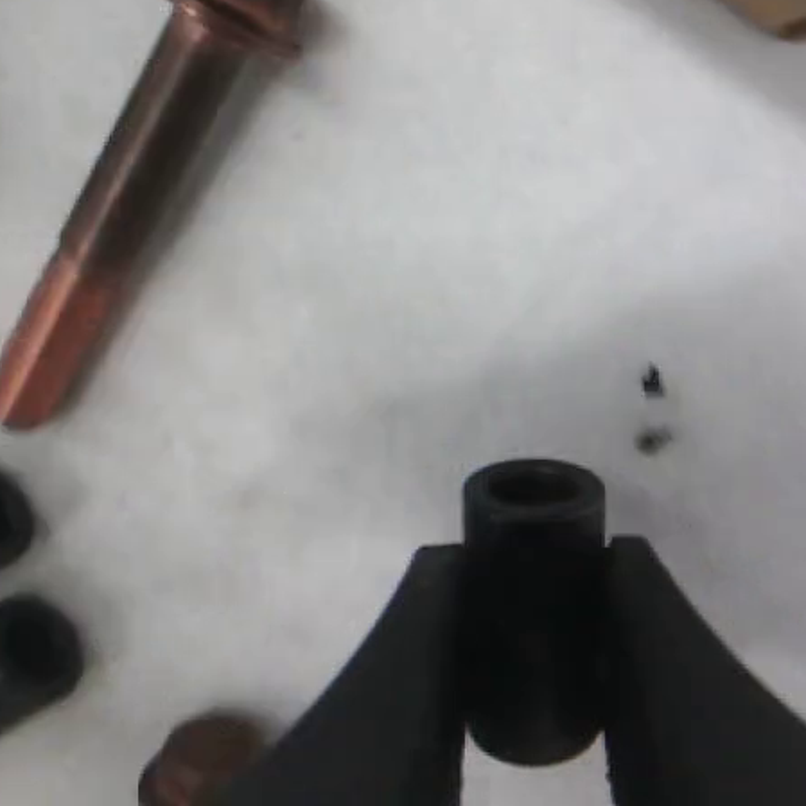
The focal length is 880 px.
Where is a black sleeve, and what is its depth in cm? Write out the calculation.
Pixel: (535, 636)
Endpoints: (523, 765), (537, 461)
Size in the image = sqrt((537 - 523)**2 + (765 - 461)**2) = 304 px
Physical size ~ 3.6 cm
Depth = focal length * physical size / size in the image = 880 * 3.6 / 304 = 10.4 cm
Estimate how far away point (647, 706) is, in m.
0.081
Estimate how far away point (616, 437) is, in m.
0.129
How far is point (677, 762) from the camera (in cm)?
7.1
